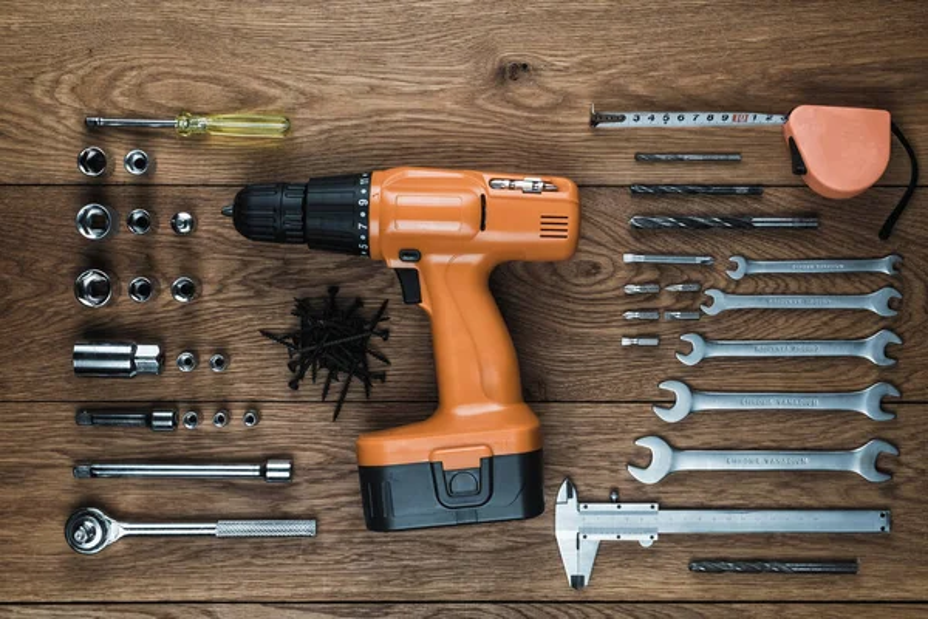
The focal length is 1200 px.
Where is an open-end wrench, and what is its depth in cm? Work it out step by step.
Pixel: (761, 461)
Endpoints: (628, 465), (897, 452)
Size in pixels = √((897 − 628)² + (465 − 452)²) = 269 px
Real size ≈ 18.3 cm
Distance from the camera = focal length × real size / size in pixels = 1200 × 18.3 / 269 = 81.6 cm
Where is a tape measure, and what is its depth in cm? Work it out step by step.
Pixel: (682, 119)
Endpoints: (590, 118), (788, 119)
Size in pixels = √((788 − 590)² + (119 − 118)²) = 198 px
Real size ≈ 13.4 cm
Distance from the camera = focal length × real size / size in pixels = 1200 × 13.4 / 198 = 81.2 cm
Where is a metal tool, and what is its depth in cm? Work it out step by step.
Pixel: (659, 520)
Endpoints: (554, 530), (888, 517)
Size in pixels = √((888 − 554)² + (530 − 517)²) = 334 px
Real size ≈ 22.7 cm
Distance from the camera = focal length × real size / size in pixels = 1200 × 22.7 / 334 = 81.6 cm
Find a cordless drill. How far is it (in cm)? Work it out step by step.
Pixel: (463, 325)
Endpoints: (404, 167), (481, 520)
Size in pixels = √((481 − 404)² + (520 − 167)²) = 361 px
Real size ≈ 22.8 cm
Distance from the camera = focal length × real size / size in pixels = 1200 × 22.8 / 361 = 75.8 cm
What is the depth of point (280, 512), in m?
0.82
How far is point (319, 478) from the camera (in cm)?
82.2
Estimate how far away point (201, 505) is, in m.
0.82
